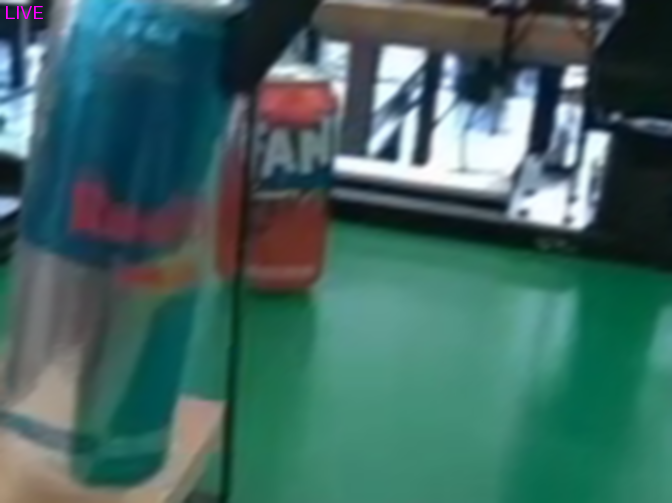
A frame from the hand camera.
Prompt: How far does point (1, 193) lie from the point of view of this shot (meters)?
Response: 0.727

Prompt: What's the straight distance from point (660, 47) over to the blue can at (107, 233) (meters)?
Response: 0.492

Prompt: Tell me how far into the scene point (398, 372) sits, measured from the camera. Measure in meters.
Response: 0.574

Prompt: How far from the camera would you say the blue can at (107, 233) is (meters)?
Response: 0.280

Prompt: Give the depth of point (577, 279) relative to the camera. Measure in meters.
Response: 0.747

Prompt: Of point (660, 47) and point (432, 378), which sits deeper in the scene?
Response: point (660, 47)

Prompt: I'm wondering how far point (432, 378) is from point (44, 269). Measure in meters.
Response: 0.314

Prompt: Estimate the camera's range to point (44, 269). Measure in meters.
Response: 0.290

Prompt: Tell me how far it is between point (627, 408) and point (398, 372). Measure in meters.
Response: 0.115

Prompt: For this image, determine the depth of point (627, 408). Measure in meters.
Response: 0.560

